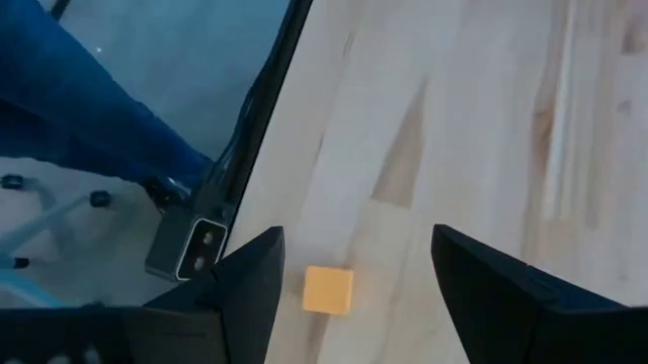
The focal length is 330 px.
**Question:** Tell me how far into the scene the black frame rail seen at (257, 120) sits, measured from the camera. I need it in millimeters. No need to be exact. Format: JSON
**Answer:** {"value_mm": 289}

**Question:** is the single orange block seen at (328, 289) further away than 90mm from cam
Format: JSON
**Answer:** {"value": true}

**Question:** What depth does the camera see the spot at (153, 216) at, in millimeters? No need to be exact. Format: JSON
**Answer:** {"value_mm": 1148}

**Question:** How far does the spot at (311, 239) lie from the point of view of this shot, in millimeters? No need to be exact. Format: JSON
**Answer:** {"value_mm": 257}

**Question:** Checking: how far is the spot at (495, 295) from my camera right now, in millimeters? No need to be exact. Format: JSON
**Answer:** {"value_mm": 72}

